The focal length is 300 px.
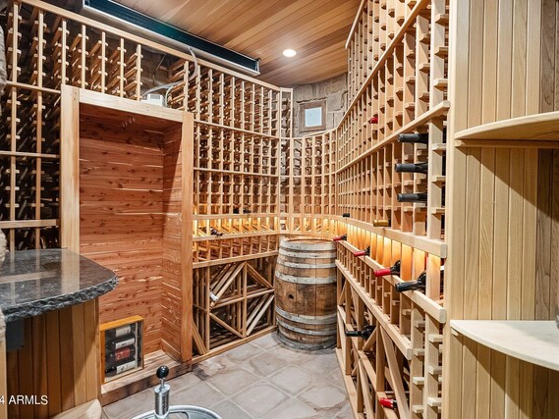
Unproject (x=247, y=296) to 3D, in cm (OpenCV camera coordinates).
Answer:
(-36, 98, 339)

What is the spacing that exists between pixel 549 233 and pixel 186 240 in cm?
254

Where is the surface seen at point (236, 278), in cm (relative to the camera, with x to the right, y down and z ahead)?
(-50, 81, 355)

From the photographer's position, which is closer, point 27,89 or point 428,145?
point 428,145

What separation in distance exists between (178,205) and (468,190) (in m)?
2.43

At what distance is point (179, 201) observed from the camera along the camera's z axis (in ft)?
9.22

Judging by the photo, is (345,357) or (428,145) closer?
(428,145)

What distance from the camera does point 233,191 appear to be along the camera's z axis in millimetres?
3264

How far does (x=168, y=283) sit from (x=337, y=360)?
5.84ft

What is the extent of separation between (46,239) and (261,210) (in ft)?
6.68

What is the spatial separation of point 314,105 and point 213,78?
4.86 feet

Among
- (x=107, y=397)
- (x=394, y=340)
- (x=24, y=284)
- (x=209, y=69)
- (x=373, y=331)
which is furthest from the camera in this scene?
(x=209, y=69)

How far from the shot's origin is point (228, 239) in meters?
3.23

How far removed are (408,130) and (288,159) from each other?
2772mm

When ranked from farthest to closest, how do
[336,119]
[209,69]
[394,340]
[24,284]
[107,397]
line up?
[336,119], [209,69], [107,397], [394,340], [24,284]

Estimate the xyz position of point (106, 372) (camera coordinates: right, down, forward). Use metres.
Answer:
(-1.38, 1.30, 2.46)

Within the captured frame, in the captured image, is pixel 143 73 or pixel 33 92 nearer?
pixel 33 92

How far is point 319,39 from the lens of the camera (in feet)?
9.93

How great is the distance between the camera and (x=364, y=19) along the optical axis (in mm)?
2105

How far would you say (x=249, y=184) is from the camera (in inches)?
137

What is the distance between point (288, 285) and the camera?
2.99m

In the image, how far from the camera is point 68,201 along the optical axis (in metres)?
2.12

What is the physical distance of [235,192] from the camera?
3344mm
